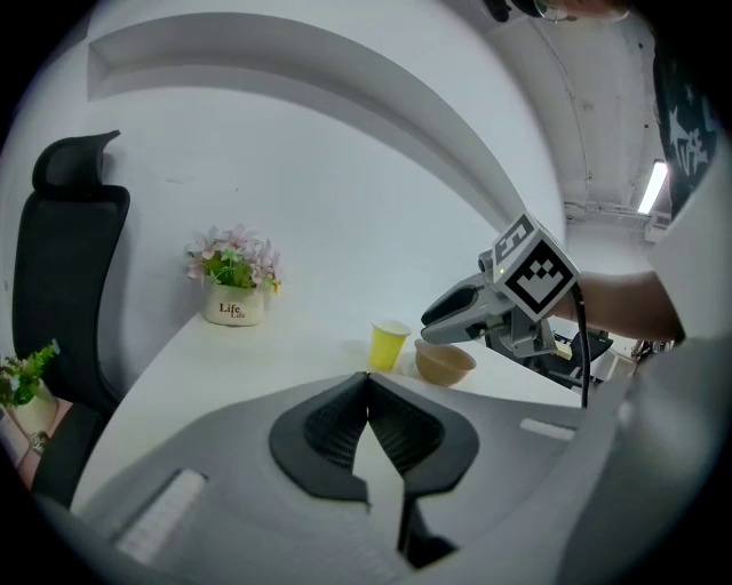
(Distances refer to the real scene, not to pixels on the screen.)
How far off is pixel (352, 334) from pixel (358, 313)?

15.3 centimeters

Can you see the flower pot? (yes/no)

yes

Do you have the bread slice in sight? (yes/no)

no

